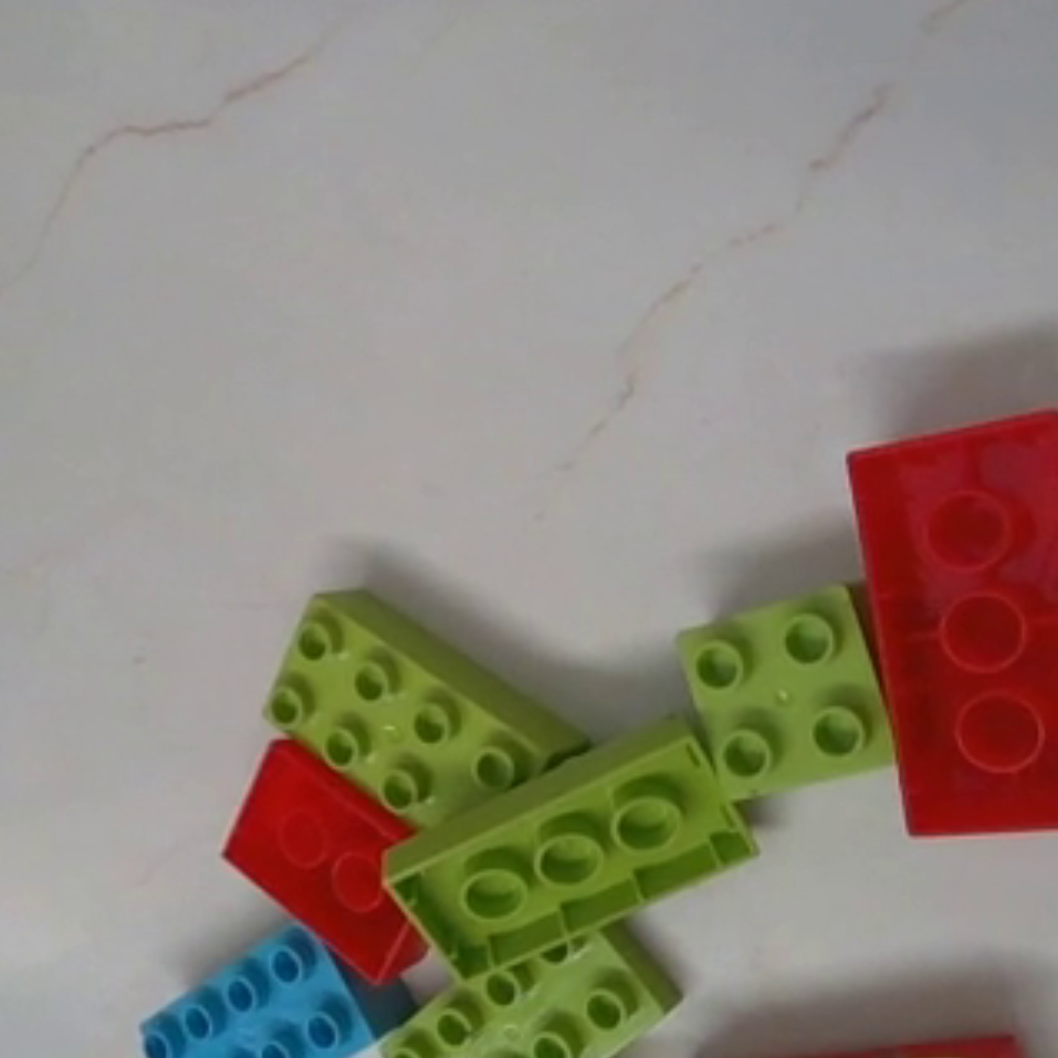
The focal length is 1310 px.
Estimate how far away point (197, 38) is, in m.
0.30
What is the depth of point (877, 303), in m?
0.23
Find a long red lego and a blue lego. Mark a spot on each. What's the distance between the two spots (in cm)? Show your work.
Long red lego: at (983, 595), depth ~ 20.3 cm
Blue lego: at (283, 1013), depth ~ 29.3 cm
Difference in the image plane ~ 14.6 cm
Depth difference = 29.3 - 20.3 = 9.0 cm
Distance = sqrt(difference in the image plane**2 + depth difference**2) = sqrt(14.6**2 + 9.0**2) = 17.2 cm
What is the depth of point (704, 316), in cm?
24.5
